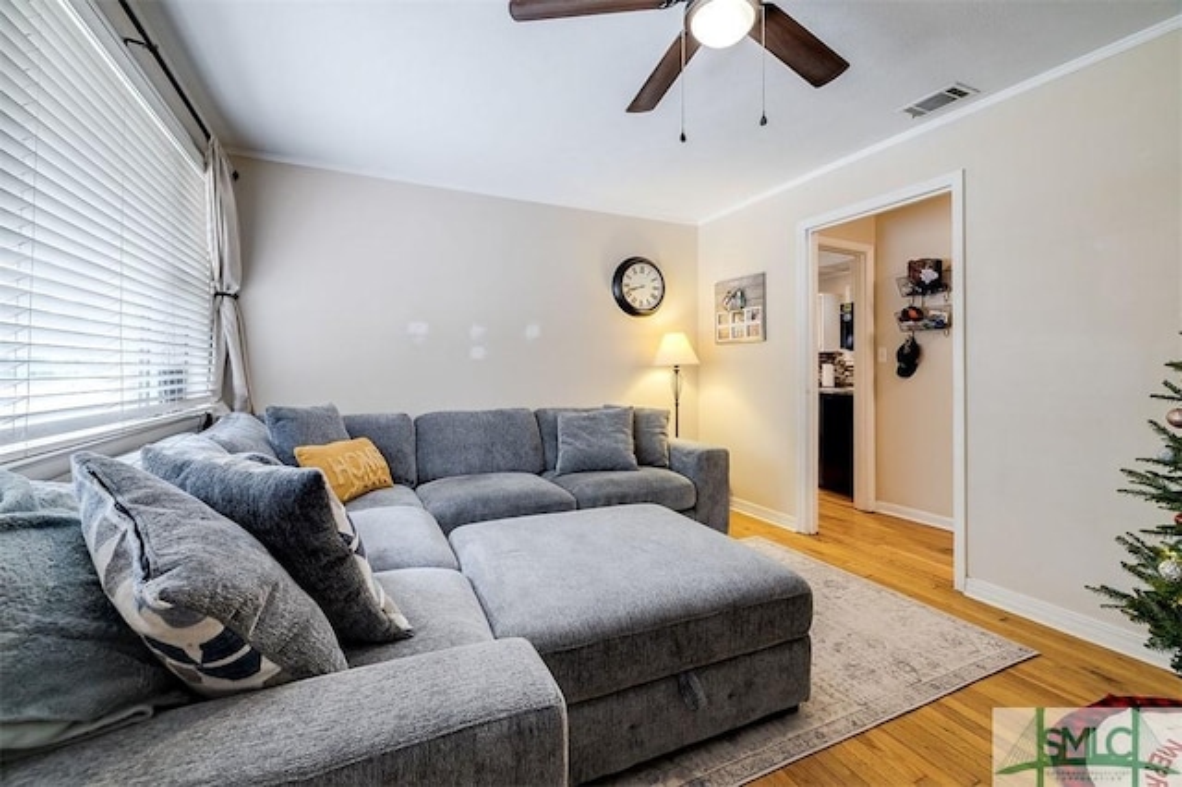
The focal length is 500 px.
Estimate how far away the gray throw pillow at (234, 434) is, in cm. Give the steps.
Endpoints: (202, 431), (270, 439)
True size ≈ 30.6 cm
Size in the image = √((270 - 202)² + (439 - 431)²) = 68 px
Distance from the camera = focal length × true size / size in the image = 500 × 30.6 / 68 = 225.0 cm
